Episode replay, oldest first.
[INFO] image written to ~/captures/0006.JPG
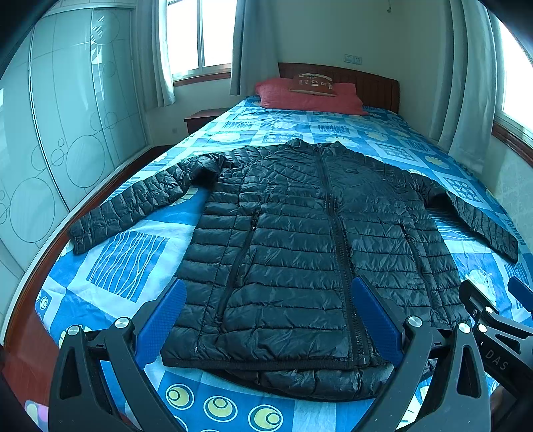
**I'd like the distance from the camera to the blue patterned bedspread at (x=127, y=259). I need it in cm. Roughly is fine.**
31 cm

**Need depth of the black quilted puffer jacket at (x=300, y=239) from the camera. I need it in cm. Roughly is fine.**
32 cm

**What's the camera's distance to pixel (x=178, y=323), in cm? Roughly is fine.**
21 cm

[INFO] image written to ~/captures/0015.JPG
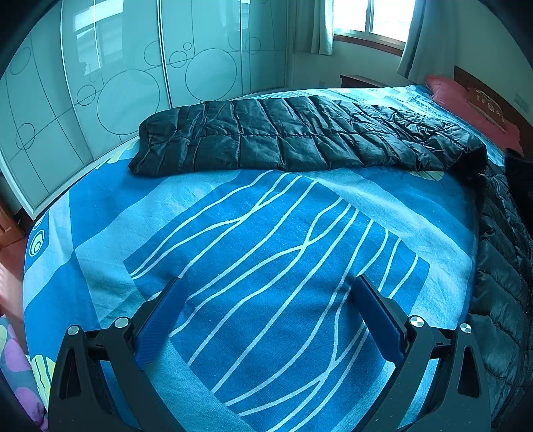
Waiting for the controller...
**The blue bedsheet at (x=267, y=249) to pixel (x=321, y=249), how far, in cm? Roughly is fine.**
3 cm

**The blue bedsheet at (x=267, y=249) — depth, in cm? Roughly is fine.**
12 cm

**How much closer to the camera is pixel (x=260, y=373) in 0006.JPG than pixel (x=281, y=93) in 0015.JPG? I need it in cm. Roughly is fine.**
14 cm

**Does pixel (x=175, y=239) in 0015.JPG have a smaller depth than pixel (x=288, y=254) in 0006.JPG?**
yes

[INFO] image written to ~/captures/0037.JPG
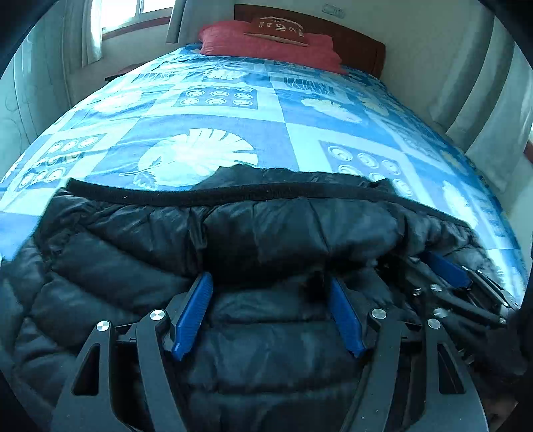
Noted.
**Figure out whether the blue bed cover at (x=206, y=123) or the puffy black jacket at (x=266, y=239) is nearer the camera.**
the puffy black jacket

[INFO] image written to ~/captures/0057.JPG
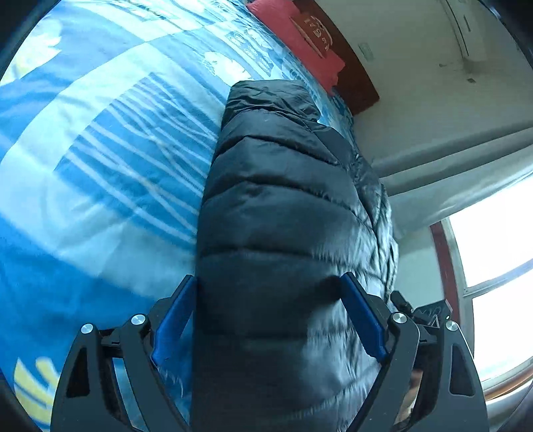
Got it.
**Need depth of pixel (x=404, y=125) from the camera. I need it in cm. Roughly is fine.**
110 cm

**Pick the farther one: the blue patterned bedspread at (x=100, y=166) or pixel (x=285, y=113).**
pixel (x=285, y=113)

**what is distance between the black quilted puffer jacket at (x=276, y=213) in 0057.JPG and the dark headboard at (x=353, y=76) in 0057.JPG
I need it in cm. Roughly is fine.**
176 cm

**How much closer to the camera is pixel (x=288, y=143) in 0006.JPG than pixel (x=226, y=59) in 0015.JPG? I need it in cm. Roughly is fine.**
65 cm

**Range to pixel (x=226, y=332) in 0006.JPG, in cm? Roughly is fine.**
20 cm

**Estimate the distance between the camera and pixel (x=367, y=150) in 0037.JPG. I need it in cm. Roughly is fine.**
30 cm

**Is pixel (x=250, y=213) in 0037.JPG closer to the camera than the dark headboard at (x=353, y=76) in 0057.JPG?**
yes

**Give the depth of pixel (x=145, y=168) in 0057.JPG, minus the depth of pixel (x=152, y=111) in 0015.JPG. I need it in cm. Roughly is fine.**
-106 cm

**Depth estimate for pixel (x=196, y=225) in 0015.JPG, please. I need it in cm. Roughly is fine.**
13 cm

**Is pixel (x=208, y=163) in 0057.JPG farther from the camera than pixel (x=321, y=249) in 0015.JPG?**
yes

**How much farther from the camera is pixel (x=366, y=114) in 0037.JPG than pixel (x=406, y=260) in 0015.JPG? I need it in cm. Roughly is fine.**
32 cm

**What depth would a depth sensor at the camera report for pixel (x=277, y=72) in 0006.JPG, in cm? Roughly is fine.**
144 cm

